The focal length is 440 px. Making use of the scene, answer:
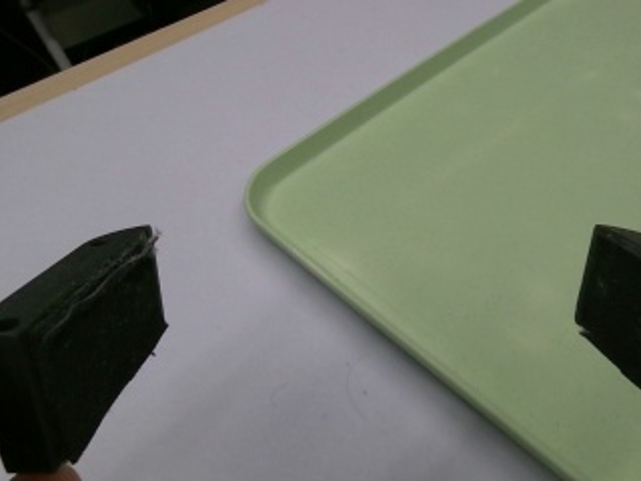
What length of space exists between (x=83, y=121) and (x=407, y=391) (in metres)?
0.30

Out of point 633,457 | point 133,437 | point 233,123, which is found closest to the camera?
point 633,457

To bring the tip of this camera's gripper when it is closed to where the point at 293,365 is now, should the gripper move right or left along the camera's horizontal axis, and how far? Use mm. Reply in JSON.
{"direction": "left", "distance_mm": 25}

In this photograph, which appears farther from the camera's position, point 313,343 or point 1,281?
point 1,281

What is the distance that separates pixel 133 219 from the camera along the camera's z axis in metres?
0.25

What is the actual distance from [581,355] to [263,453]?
0.12 metres

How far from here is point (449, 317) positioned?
0.587 ft

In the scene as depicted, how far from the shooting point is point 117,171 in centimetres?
28.1

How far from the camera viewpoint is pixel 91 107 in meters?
0.34

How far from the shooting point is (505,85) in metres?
0.28

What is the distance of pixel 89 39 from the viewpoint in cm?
148.2

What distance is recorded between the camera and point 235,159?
274 millimetres

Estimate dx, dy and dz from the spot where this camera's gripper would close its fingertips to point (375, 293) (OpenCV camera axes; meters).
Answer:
(0.010, 0.021, 0.081)

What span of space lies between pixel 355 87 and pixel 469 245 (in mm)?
164

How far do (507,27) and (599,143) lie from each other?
0.15 meters

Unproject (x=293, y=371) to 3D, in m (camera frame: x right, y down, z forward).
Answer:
(-0.011, 0.053, 0.176)

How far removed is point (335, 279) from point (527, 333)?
0.08 m

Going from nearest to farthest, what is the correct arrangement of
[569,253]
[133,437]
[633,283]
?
1. [633,283]
2. [133,437]
3. [569,253]

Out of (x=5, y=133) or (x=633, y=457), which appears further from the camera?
(x=5, y=133)

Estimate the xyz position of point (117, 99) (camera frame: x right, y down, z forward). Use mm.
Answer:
(-159, -111, 346)

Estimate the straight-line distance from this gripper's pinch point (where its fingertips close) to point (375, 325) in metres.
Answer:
0.07

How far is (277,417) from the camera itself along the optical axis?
0.539 ft

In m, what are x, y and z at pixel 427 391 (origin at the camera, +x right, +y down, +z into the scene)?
(0.041, 0.057, 0.163)

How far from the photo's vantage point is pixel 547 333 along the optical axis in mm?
168

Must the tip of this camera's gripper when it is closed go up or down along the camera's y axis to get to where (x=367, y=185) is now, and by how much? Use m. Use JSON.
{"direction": "up", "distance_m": 0.032}

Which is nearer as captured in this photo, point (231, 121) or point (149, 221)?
point (149, 221)

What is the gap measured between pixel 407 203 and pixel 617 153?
4.68 inches
